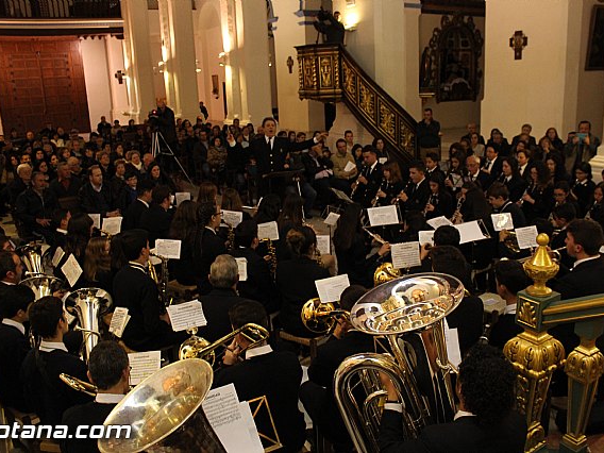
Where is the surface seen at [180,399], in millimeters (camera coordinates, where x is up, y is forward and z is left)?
(-725, 2457, 511)

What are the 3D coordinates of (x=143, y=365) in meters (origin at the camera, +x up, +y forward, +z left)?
(-0.83, 3.50, 0.95)

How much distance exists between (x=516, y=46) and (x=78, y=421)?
1176 centimetres

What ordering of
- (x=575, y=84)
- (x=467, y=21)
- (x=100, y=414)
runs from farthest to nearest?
(x=467, y=21) > (x=575, y=84) > (x=100, y=414)

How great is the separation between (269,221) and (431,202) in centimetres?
243

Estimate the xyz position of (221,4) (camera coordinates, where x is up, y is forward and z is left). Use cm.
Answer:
(641, 1690, 232)

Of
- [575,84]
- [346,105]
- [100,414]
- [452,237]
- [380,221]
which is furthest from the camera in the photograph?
[346,105]

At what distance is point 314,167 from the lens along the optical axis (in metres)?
11.2

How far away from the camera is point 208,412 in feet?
9.09

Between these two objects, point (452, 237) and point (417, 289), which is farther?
point (452, 237)

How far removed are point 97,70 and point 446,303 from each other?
87.6ft

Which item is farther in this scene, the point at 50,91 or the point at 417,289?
the point at 50,91

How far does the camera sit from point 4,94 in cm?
2450

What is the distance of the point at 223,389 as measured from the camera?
2.80m

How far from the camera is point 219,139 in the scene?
12.9 meters

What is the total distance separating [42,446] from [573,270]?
12.2 ft

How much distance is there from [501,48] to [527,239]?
8.49 m

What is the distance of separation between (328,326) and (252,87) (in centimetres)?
1245

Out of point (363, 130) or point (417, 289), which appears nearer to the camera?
point (417, 289)

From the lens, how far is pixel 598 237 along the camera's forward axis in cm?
397

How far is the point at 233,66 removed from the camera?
16.5 metres

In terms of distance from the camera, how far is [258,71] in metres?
15.9

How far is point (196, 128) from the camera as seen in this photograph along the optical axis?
590 inches
